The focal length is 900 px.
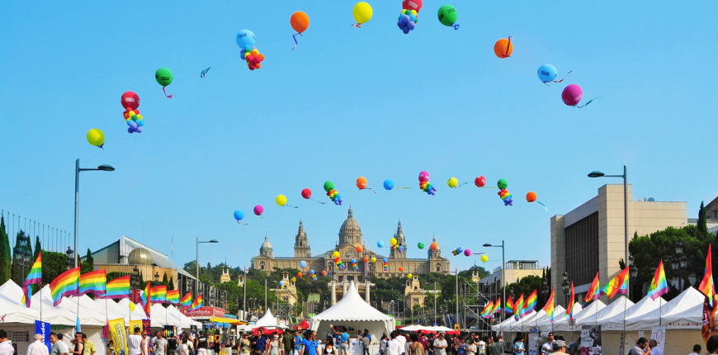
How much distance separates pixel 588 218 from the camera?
73.1 metres

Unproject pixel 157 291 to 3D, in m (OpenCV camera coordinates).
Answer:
(-8.92, 5.01, 39.62)

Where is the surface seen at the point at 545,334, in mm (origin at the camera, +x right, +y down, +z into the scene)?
(7361, 6219, 35469)

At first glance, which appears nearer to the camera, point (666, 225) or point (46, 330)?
point (46, 330)

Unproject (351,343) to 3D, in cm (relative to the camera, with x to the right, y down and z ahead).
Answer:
(-30, 715, 3875)

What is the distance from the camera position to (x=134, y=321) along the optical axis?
95.1ft

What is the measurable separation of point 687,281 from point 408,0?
42425 mm

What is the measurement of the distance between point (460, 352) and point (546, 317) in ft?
23.7

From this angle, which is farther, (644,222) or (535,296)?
(644,222)

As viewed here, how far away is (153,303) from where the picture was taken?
145 feet

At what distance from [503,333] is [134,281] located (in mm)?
21234

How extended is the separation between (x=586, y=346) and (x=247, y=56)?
1298cm

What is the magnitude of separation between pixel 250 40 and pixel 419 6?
13.8ft

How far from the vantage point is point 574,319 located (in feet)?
103

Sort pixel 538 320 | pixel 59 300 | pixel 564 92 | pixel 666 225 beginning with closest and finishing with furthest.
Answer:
pixel 564 92 → pixel 59 300 → pixel 538 320 → pixel 666 225

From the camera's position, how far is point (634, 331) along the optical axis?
2634cm

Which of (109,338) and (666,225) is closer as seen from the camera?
(109,338)

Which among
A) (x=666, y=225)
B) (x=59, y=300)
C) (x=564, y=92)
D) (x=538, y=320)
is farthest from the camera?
(x=666, y=225)

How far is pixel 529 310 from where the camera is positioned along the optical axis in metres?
41.5

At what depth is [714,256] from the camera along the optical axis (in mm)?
49594

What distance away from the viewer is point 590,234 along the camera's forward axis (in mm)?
72125

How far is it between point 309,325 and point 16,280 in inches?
1064

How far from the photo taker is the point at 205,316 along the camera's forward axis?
151 feet
